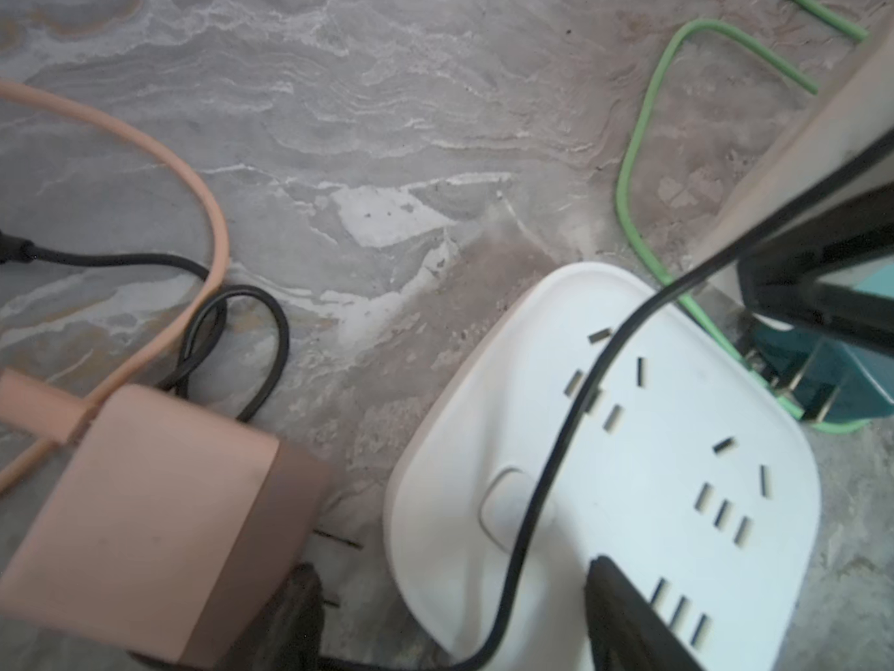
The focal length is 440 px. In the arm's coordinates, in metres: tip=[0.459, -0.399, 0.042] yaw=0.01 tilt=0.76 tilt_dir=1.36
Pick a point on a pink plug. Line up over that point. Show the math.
Pink plug: pixel (156, 520)
Going straight down, the gripper lands at: (449, 586)
Gap right in the image ≈ -0.057 m
Gap up in the image ≈ 0.015 m
Image right, in the arm's axes = (cos(yaw), sin(yaw)) = (cos(0.01), sin(0.01)) = (1.000, 0.010)
Image up, in the arm's axes = (-sin(yaw), cos(yaw)) = (-0.010, 1.000)
Move = gap right × image right + gap up × image up = -0.057 × (1.000, 0.010) + 0.015 × (-0.010, 1.000) = (-0.057, 0.014) m
Target = tip + move = (0.459, -0.399) + (-0.057, 0.014) = (0.402, -0.385) m
Distance to move = √((-0.057)² + 0.014²) = 0.059 m
Lined up to begin with (within 0.02 m)? 0.059 ≥ 0.02, so no
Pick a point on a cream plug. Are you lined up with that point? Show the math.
Cream plug: pixel (840, 121)
Going straight down, the gripper lands at: (449, 586)
Gap right in the image ≈ 0.069 m
Gap up in the image ≈ 0.083 m
Image right, in the arm's axes = (cos(yaw), sin(yaw)) = (cos(0.01), sin(0.01)) = (1.000, 0.010)
Image up, in the arm's axes = (-sin(yaw), cos(yaw)) = (-0.010, 1.000)
Move = gap right × image right + gap up × image up = 0.069 × (1.000, 0.010) + 0.083 × (-0.010, 1.000) = (0.068, 0.084) m
Target = tip + move = (0.459, -0.399) + (0.068, 0.084) = (0.527, -0.315) m
Distance to move = √(0.068² + 0.084²) = 0.108 m
Lined up (within 0.02 m)? 0.108 ≥ 0.02, so no
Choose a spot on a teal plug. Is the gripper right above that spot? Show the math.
Teal plug: pixel (840, 385)
Going straight down, the gripper lands at: (449, 586)
Gap right in the image ≈ 0.132 m
Gap up in the image ≈ 0.046 m
Image right, in the arm's axes = (cos(yaw), sin(yaw)) = (cos(0.01), sin(0.01)) = (1.000, 0.010)
Image up, in the arm's axes = (-sin(yaw), cos(yaw)) = (-0.010, 1.000)
Move = gap right × image right + gap up × image up = 0.132 × (1.000, 0.010) + 0.046 × (-0.010, 1.000) = (0.132, 0.047) m
Target = tip + move = (0.459, -0.399) + (0.132, 0.047) = (0.591, -0.352) m
Distance to move = √(0.132² + 0.047²) = 0.140 m
Lined up (within 0.02 m)? 0.140 ≥ 0.02, so no
